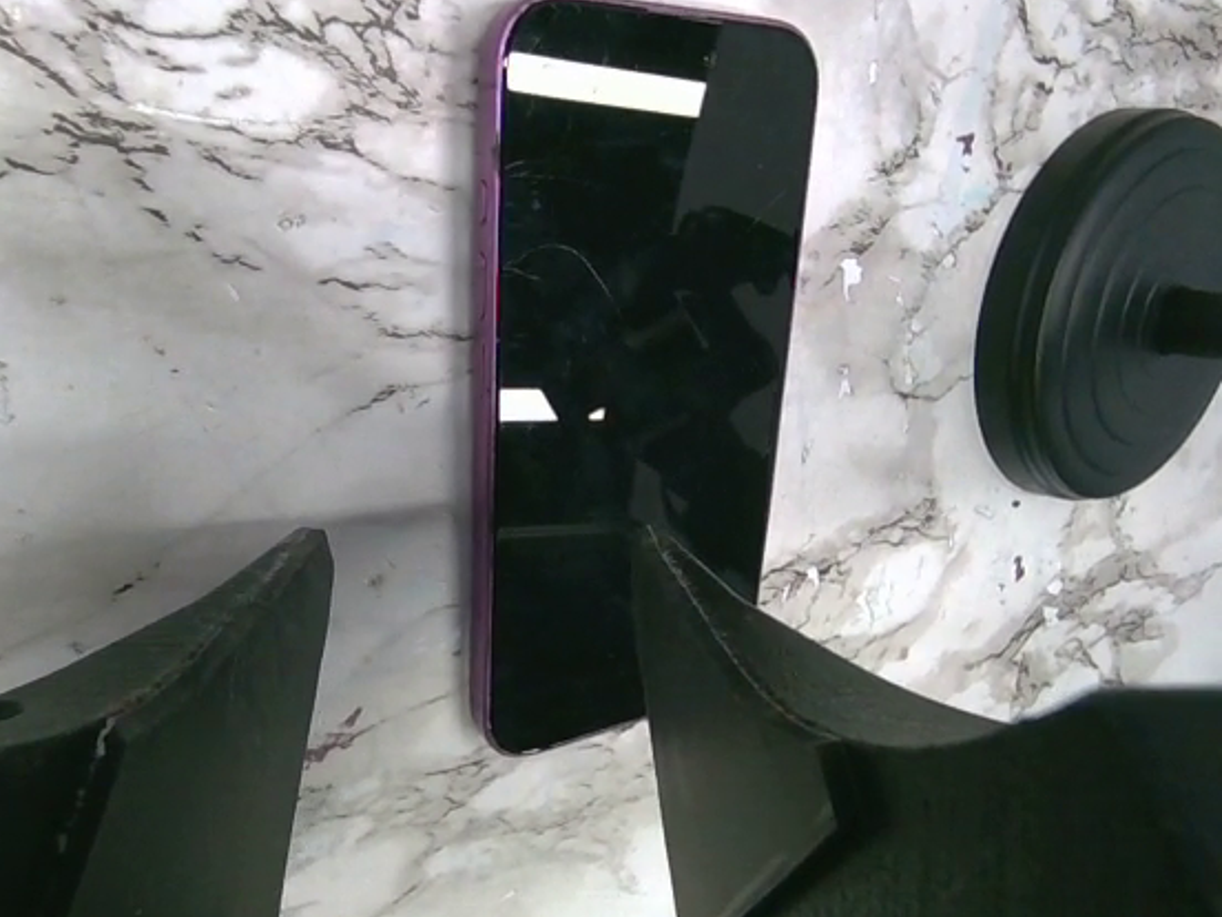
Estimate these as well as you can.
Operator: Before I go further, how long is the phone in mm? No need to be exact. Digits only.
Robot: 146
